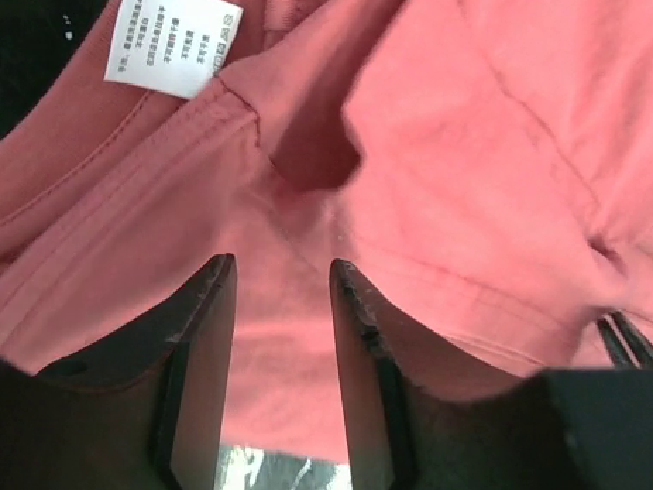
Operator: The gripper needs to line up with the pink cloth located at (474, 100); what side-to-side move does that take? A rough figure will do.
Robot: right: 6 centimetres
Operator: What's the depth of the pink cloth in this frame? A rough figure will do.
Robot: roughly 17 centimetres
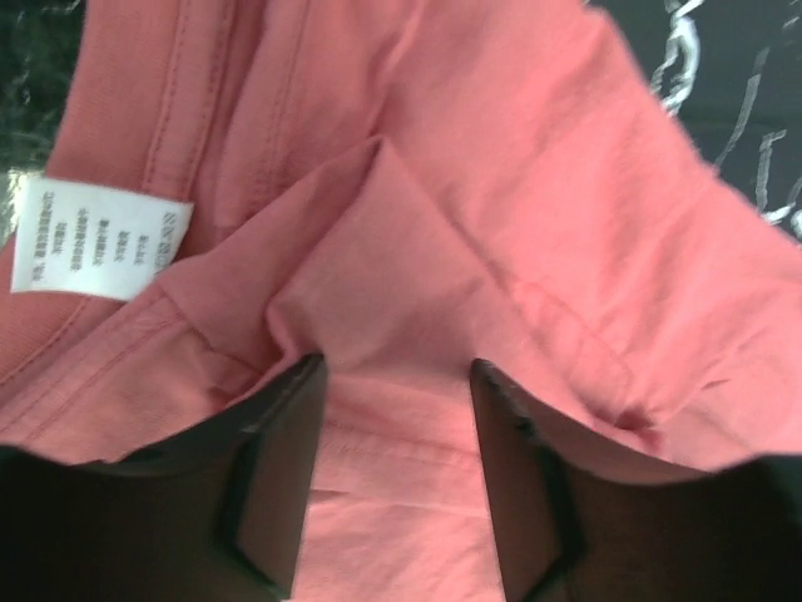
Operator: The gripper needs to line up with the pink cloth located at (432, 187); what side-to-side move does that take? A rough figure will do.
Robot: right: 1 centimetre
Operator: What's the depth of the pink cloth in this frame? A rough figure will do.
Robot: roughly 14 centimetres
